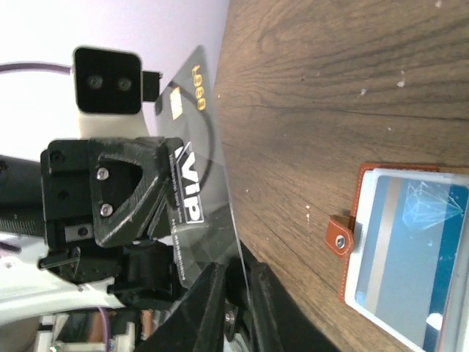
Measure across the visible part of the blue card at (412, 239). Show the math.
Real size: about 8.5 cm
Edge pixels: (394, 328), (425, 181)
Size in the image = sqrt((425 - 394)^2 + (328 - 181)^2) = 150 px
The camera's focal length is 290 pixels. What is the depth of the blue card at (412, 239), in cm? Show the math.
Depth = focal length * real size / size in the image = 290 * 8.5 / 150 = 16.4 cm
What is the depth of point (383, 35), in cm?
20.9
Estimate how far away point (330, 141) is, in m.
0.250
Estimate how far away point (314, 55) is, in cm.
28.8
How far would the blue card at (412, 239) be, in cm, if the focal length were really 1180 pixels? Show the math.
Depth = focal length * real size / size in the image = 1180 * 8.5 / 150 = 66.9 cm
